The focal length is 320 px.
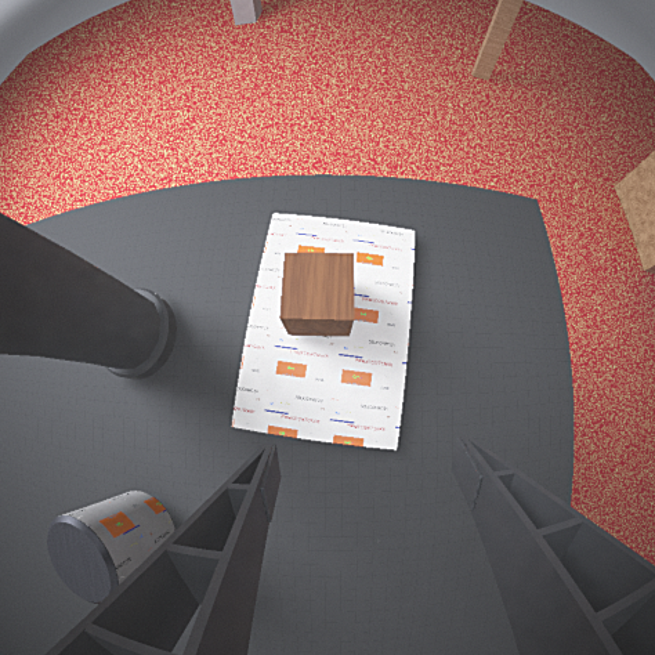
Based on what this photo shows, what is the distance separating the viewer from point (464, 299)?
0.298 metres

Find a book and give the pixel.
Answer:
(330,368)

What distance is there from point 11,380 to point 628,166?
260.7cm

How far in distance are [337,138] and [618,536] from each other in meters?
1.937

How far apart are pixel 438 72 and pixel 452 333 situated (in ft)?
5.666

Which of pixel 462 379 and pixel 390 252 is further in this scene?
pixel 390 252

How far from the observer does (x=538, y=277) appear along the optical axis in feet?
1.004

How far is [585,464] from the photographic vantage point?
2.606 feet

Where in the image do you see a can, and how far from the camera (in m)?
[107, 542], 0.151 m

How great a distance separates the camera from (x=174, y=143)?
1.125 metres

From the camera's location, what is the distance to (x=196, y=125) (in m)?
1.150

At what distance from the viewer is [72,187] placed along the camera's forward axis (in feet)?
3.607

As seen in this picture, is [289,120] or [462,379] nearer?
[462,379]

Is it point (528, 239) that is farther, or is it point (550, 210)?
point (550, 210)

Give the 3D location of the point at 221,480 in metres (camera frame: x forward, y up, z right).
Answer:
(0.257, -0.135, -0.096)

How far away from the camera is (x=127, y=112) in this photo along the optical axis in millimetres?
1219

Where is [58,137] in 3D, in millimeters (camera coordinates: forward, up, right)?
(1227, 1171, -1596)

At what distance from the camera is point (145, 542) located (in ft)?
0.619

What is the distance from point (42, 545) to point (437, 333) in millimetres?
538

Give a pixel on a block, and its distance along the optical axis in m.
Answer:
(317, 293), 0.233 m
